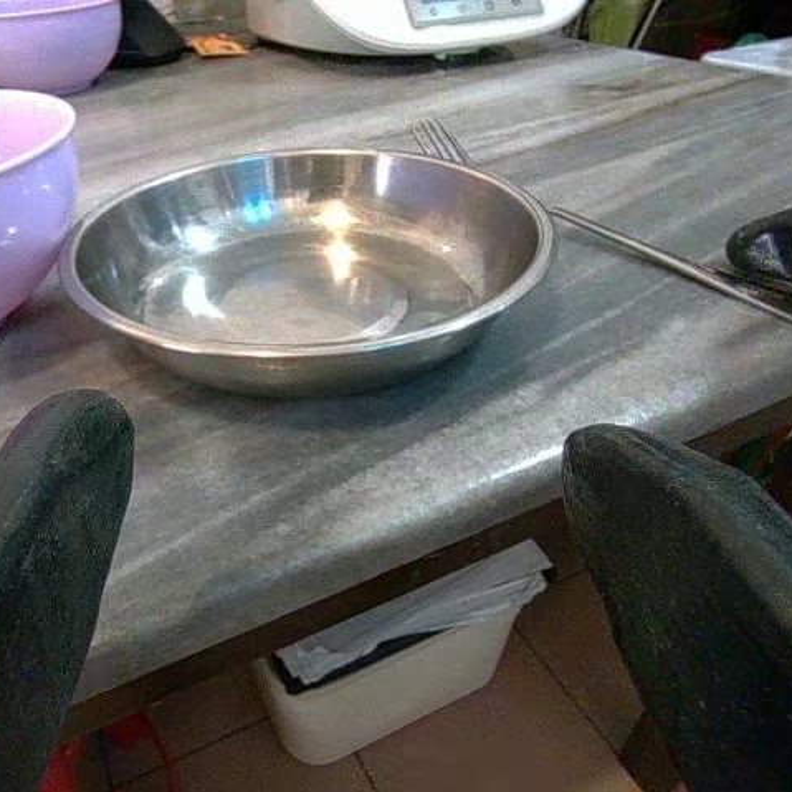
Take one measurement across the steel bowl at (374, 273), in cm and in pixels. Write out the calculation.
Actual size ≈ 14.2 cm
Opposite edges: (62, 273), (544, 273)
Apparent size = 544 − 62 = 482 px
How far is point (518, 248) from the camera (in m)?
0.221
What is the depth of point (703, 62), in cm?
48.6
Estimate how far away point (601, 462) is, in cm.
9.1
